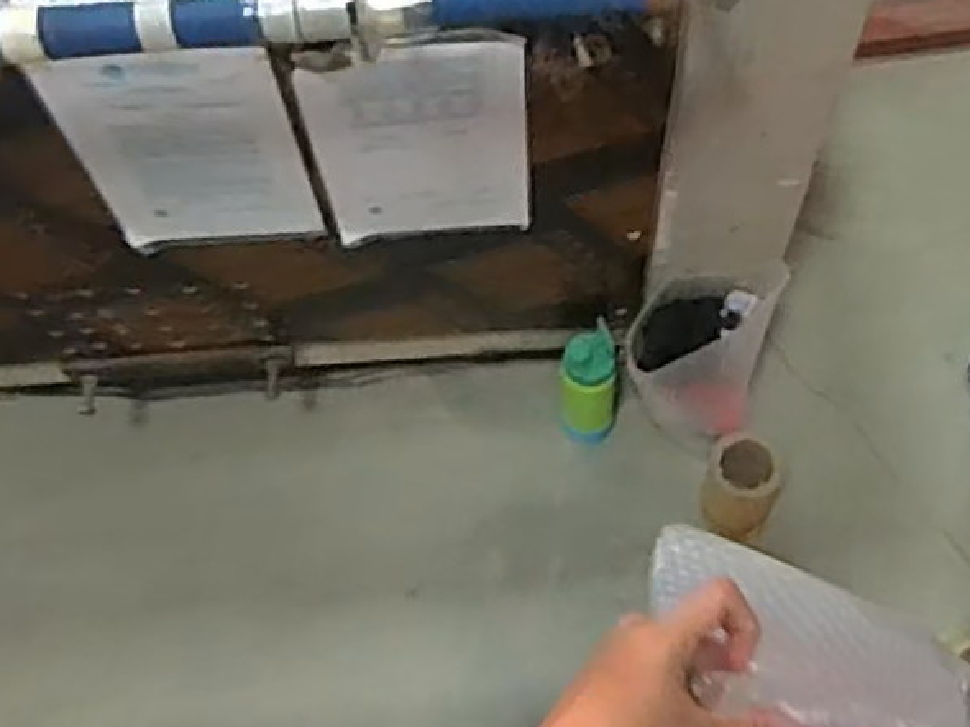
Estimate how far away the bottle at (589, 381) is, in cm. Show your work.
Opposite edges: (600, 320), (600, 441)
Actual size ≈ 16.5 cm
Size in pixels = 441 − 320 = 121 px
Focal length ≈ 1030 px
Depth = focal length × actual size ÷ size in pixels = 1030 × 16.5 ÷ 121 = 140.5 cm
